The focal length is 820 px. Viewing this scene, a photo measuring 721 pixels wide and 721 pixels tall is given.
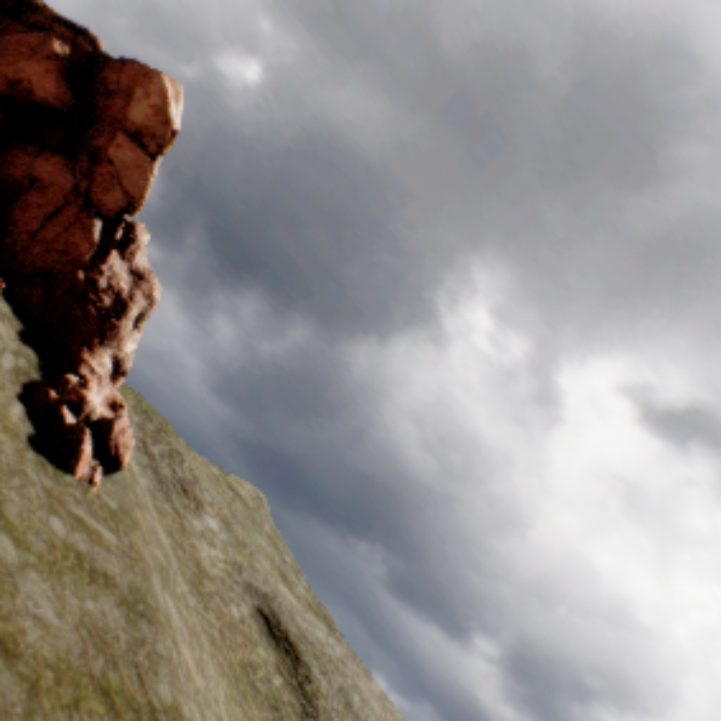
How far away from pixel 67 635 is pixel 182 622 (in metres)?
7.02

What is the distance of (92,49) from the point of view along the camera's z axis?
24.9 meters

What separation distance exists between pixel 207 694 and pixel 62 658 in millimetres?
7441

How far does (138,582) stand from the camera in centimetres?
2026

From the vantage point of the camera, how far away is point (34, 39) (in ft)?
75.9

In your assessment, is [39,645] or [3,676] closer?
[3,676]

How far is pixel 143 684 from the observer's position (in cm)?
1755

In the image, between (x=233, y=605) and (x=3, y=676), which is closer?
(x=3, y=676)

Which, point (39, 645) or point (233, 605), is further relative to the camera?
point (233, 605)

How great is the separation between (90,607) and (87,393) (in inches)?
261

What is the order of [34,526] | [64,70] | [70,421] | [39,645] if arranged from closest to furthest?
[39,645], [34,526], [70,421], [64,70]

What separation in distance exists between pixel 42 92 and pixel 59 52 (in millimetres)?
1639

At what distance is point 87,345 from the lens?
24184mm

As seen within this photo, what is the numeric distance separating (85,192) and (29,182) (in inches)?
62.3

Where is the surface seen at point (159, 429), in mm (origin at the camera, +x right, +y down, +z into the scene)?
(-13234, 4329, 52119)

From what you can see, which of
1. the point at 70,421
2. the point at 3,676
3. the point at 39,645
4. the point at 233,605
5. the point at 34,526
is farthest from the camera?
the point at 233,605

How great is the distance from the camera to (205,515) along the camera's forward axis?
48148 mm

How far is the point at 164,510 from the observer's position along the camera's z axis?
41.3 meters

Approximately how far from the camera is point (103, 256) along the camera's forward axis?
81.3 ft

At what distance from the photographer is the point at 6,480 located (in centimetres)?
1762

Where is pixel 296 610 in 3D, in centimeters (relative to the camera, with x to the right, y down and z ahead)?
(-424, 1539, 5137)

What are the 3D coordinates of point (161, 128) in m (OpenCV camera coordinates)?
(-6.06, -6.98, 23.77)

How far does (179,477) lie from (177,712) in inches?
1244
